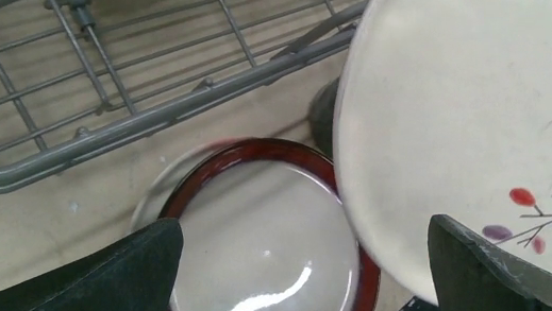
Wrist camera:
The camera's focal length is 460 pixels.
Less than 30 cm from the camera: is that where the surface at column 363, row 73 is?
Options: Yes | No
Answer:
Yes
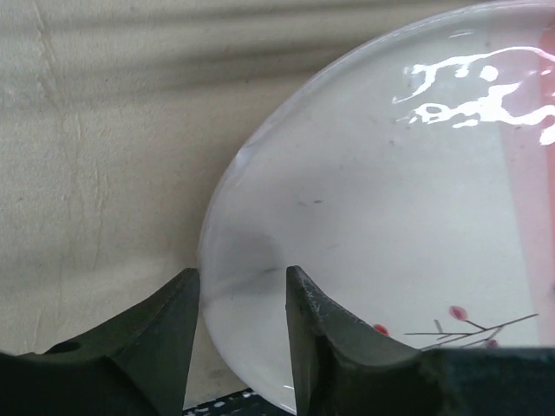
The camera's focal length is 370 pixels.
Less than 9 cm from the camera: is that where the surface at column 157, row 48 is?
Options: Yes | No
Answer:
No
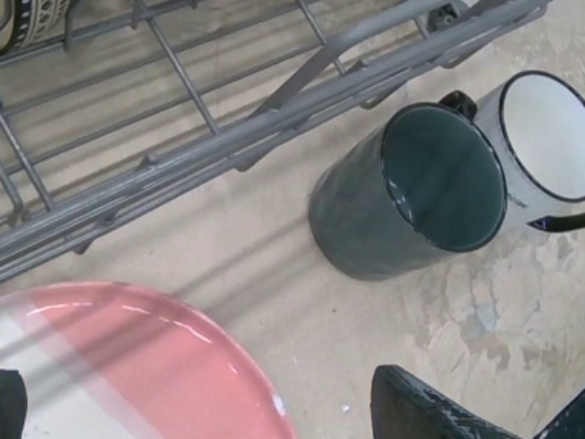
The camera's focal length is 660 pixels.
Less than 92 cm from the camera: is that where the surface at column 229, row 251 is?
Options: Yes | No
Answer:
Yes
